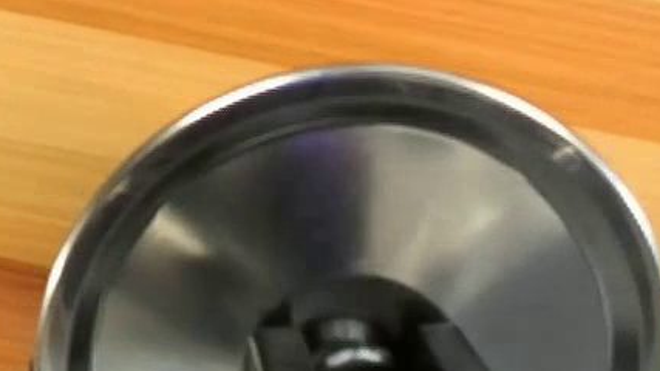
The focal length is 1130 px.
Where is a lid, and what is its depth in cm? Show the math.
Pixel: (337, 178)
Edge pixels: (54, 267), (656, 256)
Span in the image = √((656 − 54)² + (267 − 256)²) = 602 px
Actual span ≈ 9.3 cm
Distance from the camera = focal length × actual span / span in the image = 1130 × 9.3 / 602 = 17.5 cm
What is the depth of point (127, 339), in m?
0.180
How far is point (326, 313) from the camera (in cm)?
17.0
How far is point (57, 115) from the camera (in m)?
0.269
